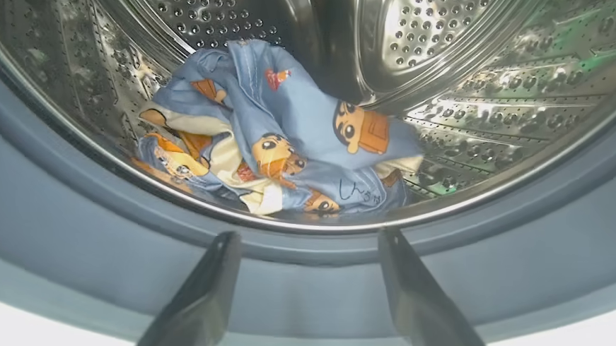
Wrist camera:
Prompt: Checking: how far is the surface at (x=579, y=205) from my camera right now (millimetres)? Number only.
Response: 159

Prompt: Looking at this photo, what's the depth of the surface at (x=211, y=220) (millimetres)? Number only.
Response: 215

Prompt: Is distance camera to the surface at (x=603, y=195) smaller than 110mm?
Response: No.

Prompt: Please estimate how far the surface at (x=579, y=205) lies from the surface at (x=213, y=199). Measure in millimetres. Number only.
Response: 197

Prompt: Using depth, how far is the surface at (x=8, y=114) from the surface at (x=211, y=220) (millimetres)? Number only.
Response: 111

